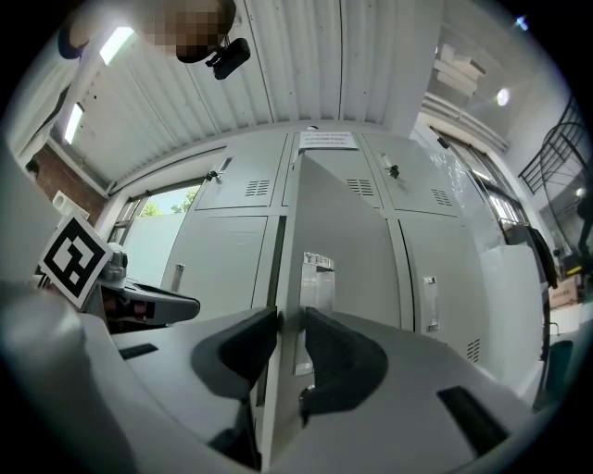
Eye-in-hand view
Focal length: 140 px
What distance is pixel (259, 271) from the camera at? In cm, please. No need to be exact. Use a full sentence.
Pixel (259, 271) is at a depth of 28 centimetres.
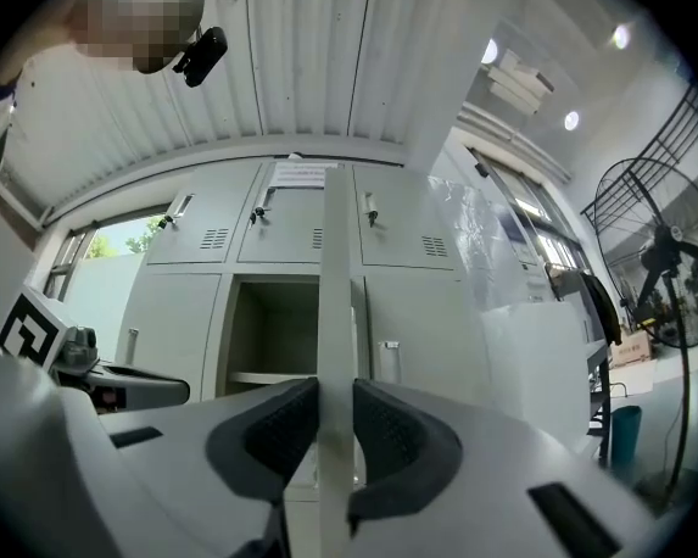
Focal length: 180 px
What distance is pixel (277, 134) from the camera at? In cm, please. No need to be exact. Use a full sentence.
Pixel (277, 134) is at a depth of 127 centimetres.
